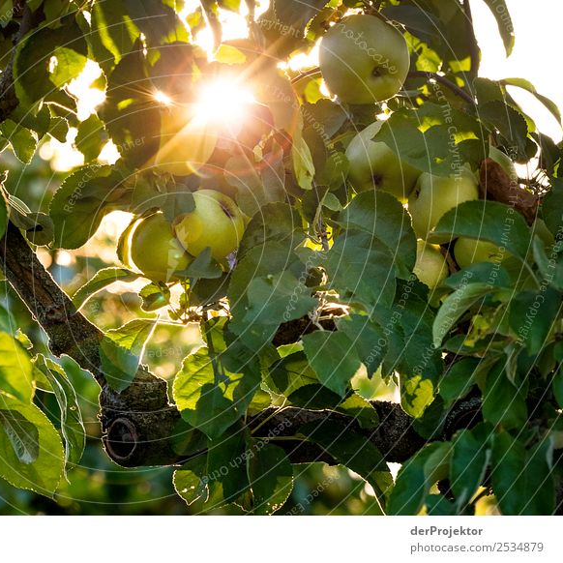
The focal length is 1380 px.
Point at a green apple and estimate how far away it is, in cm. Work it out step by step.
Pixel: (364, 59)
Endpoints: (322, 39), (404, 79)
Size in the image = √((404 − 322)² + (79 − 39)²) = 91 px
Physical size ≈ 6.9 cm
Distance = focal length × physical size ÷ size in the image = 1380 × 6.9 ÷ 91 = 104.6 cm
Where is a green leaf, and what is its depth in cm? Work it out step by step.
Pixel: (66, 407)
Endpoints: (50, 358), (80, 459)
Size in the image = √((80 − 50)² + (459 − 358)²) = 105 px
Physical size ≈ 8.6 cm
Distance = focal length × physical size ÷ size in the image = 1380 × 8.6 ÷ 105 = 113.0 cm
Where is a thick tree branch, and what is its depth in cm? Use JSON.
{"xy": [147, 392], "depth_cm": 117.1}
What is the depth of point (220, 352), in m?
1.065
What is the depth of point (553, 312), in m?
0.879
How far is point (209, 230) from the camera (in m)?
1.026
